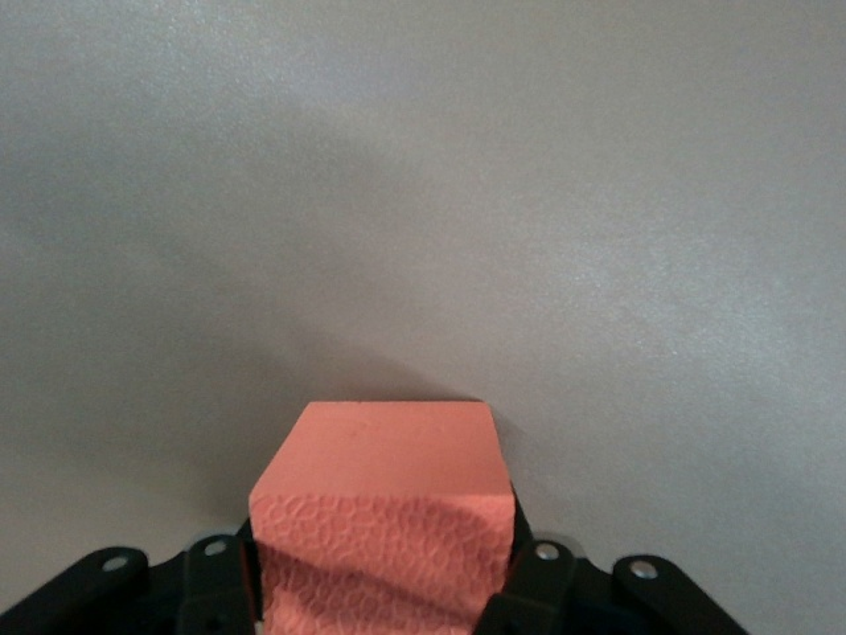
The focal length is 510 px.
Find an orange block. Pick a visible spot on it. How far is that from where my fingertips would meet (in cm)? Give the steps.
Where the fingertips would meet: at (395, 517), depth ≈ 16.4 cm
Orange block: at (384, 499), depth ≈ 11.1 cm
Forward = object depth - fingertip depth = 11.1 - 16.4 = -5.3 cm
Right of the fingertips ≈ 0.1 cm
Down from the fingertips ≈ -2.4 cm
Total distance = sqrt(forward^2 + right^2 + down^2) = sqrt((-5.3)^2 + 0.1^2 + (-2.4)^2) = 5.8 cm
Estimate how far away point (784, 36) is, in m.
0.148
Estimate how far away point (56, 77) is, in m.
0.153
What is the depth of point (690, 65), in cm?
15.0
